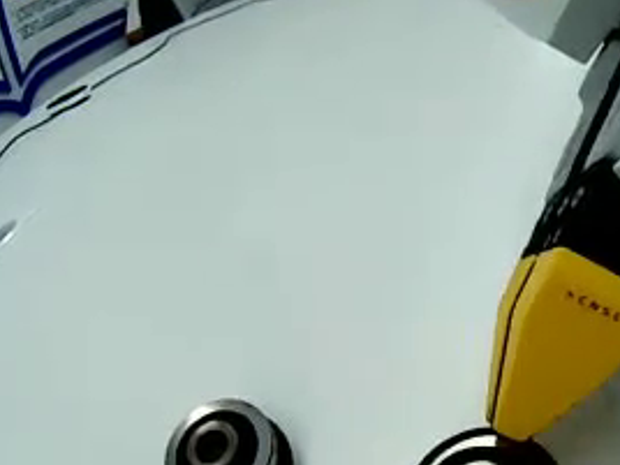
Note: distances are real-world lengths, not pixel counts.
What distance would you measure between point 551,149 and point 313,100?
8.84 inches

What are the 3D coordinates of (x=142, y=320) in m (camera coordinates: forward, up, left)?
(0.246, -0.043, 0.091)

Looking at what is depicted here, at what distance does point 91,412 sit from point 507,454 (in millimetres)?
183

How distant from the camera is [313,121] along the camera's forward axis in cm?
38.5

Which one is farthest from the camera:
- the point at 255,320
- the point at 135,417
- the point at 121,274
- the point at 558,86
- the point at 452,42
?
the point at 452,42

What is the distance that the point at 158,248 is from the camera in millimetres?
297

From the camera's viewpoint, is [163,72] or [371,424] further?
[163,72]

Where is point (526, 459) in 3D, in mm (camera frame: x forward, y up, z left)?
(113, -62, -55)

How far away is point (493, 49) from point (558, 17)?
0.346 m

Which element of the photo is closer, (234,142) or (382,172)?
(382,172)

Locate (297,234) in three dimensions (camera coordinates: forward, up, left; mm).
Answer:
(263, -1, 7)

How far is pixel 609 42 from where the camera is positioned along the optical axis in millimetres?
137

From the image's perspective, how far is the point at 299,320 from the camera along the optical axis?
0.211m

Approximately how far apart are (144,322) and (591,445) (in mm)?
210

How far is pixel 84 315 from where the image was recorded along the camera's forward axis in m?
0.267

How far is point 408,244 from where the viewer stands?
0.757ft

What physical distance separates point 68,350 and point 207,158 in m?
0.192

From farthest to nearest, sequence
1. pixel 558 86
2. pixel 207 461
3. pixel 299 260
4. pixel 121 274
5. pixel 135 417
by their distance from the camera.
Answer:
1. pixel 558 86
2. pixel 121 274
3. pixel 299 260
4. pixel 135 417
5. pixel 207 461

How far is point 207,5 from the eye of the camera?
1.374 metres

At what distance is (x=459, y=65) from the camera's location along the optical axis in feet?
1.375

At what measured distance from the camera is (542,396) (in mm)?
95

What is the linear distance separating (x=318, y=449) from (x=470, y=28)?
0.510 metres
